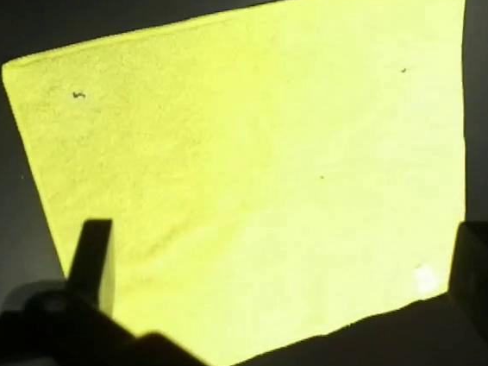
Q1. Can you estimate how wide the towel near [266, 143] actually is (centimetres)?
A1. 36.2 centimetres

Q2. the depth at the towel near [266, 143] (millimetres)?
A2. 498 millimetres

